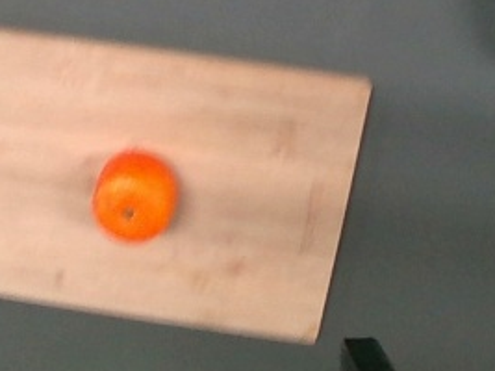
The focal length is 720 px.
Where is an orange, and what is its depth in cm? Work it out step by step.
Pixel: (134, 199)
Opposite edges: (135, 151), (135, 240)
Span in the image = 240 - 151 = 89 px
Real span: about 7.0 cm
Depth = focal length * real span / span in the image = 720 * 7.0 / 89 = 56.6 cm
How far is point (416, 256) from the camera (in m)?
0.61
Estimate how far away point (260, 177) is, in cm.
58.6
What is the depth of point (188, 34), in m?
0.57
